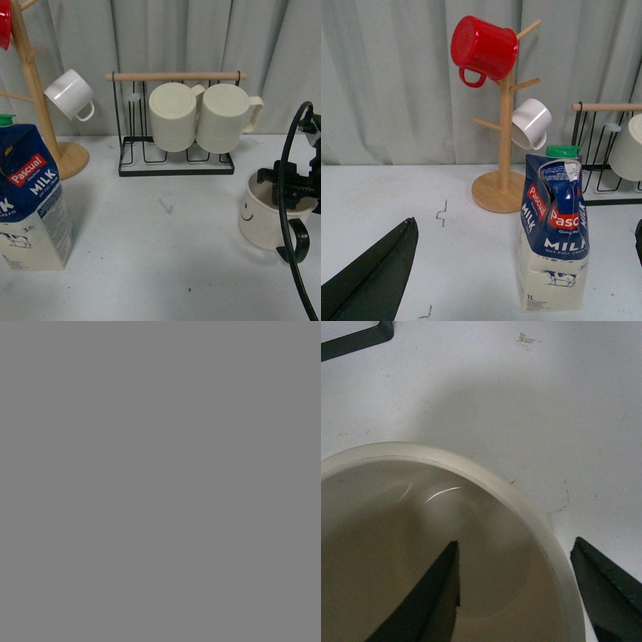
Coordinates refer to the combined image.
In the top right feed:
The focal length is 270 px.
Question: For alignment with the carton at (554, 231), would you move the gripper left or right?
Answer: Right

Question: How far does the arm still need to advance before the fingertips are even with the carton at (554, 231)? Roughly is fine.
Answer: 10 centimeters

